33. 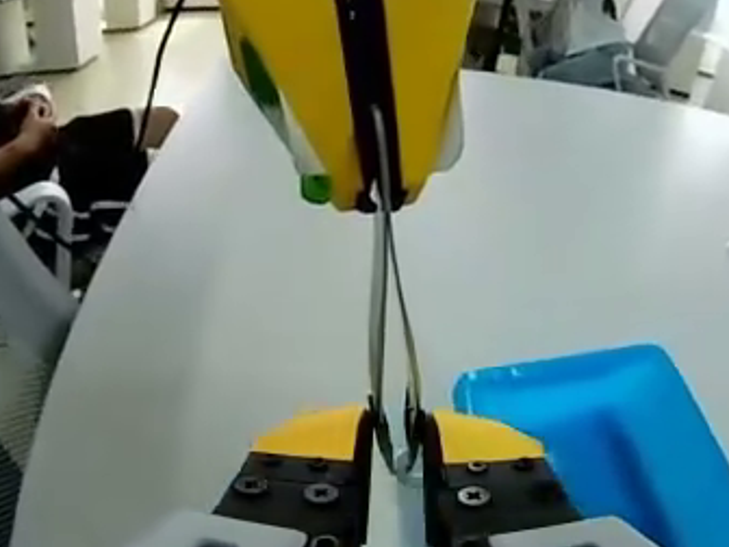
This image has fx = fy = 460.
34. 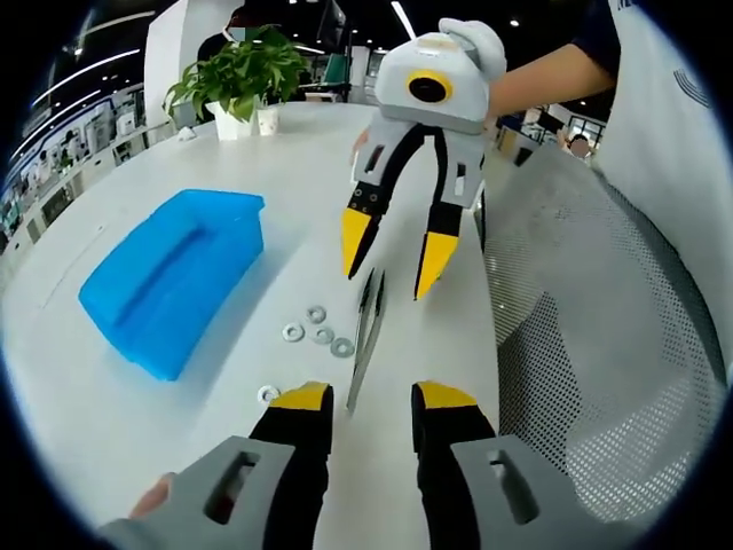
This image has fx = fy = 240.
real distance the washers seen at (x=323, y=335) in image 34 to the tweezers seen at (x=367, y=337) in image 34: 3.1 cm.
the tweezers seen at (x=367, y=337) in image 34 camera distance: 16.8 cm.
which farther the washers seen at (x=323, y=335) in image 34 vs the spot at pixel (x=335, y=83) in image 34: The spot at pixel (x=335, y=83) in image 34.
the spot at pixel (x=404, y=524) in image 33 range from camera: 19.1 cm.
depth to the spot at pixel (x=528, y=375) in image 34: 15.9 cm.
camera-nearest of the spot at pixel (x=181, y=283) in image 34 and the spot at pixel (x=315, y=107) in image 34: The spot at pixel (x=181, y=283) in image 34.
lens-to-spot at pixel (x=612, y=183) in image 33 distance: 44.0 cm.
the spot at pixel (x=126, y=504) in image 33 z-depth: 17.9 cm.
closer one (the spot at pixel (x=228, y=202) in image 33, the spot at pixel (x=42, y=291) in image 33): The spot at pixel (x=42, y=291) in image 33.
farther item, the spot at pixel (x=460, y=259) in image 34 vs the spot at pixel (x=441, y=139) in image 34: The spot at pixel (x=460, y=259) in image 34.
